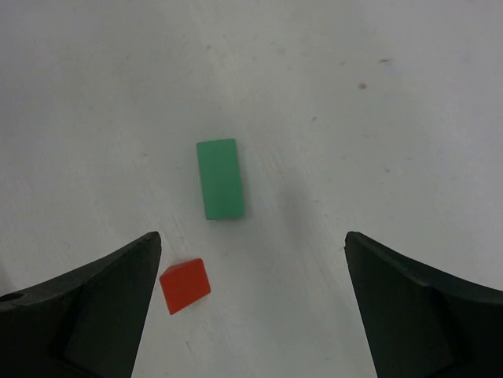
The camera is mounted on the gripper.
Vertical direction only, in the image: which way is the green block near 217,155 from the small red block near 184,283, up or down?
up
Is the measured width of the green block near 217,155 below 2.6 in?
yep
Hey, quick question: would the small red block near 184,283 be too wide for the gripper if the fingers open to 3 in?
nope
